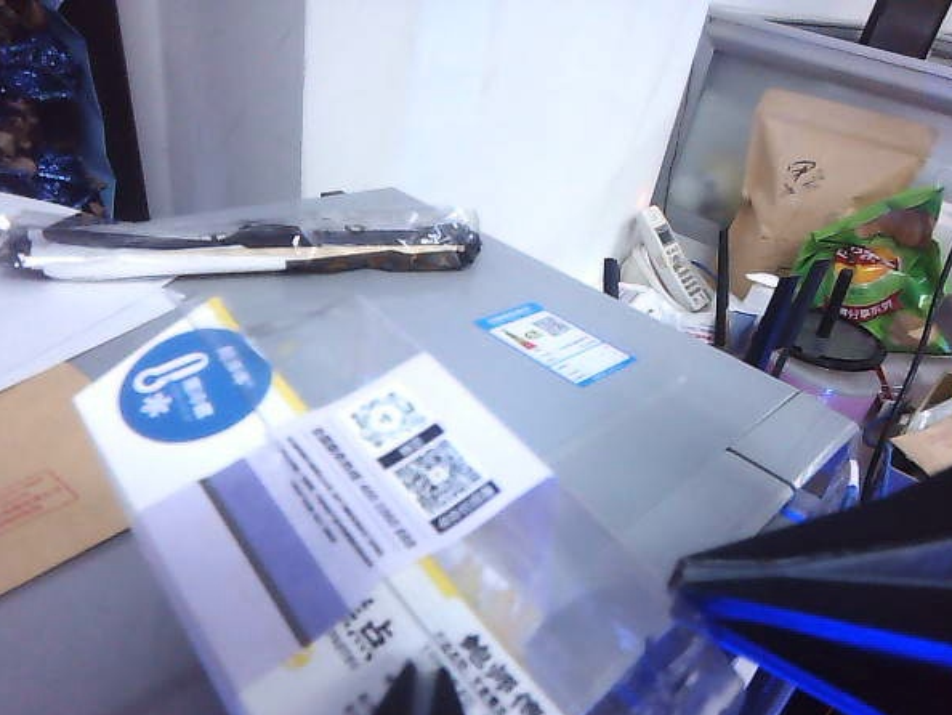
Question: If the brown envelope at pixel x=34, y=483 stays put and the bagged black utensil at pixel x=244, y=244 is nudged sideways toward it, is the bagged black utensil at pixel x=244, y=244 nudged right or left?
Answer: left

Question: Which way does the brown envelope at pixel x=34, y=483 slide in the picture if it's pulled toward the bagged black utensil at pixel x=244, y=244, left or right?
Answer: right

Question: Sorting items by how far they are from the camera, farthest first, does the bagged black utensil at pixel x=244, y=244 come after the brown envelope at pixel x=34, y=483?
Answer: no

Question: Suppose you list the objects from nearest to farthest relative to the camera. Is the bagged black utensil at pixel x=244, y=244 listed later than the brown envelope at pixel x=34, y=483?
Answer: yes

